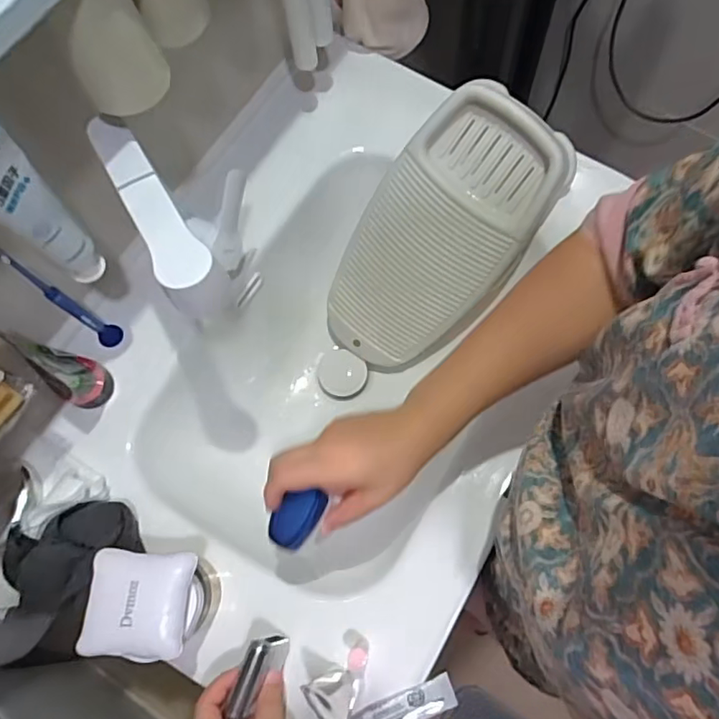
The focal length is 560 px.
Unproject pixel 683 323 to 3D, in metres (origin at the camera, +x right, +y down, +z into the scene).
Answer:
(0.163, -0.017, 0.267)

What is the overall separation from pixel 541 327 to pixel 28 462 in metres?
0.51

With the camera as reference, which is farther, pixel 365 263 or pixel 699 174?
pixel 365 263

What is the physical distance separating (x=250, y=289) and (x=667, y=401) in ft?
1.70

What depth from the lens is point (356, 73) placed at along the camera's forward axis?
2.422ft

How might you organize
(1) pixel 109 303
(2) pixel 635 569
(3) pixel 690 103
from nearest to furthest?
(2) pixel 635 569
(1) pixel 109 303
(3) pixel 690 103

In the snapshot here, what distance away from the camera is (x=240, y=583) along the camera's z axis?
0.54 m

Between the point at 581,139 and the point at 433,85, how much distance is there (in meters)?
0.59

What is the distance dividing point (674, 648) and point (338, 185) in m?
0.63

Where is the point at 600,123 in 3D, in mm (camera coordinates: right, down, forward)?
(506, -487, 1142)

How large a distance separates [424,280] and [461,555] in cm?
33.4

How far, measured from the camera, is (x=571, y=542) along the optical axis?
1.108 ft

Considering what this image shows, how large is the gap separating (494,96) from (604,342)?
37.7 centimetres

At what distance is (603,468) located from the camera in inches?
13.16

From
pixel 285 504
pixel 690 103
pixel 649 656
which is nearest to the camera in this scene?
pixel 649 656

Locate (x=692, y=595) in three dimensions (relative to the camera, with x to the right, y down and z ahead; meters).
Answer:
(0.139, 0.098, 0.215)

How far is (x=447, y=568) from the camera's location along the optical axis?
1.740 ft

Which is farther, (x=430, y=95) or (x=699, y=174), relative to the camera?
(x=430, y=95)

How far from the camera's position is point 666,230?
33.2 cm

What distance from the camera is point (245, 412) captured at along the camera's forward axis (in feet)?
2.30

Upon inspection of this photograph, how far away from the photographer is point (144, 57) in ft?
1.39

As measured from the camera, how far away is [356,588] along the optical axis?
1.777ft
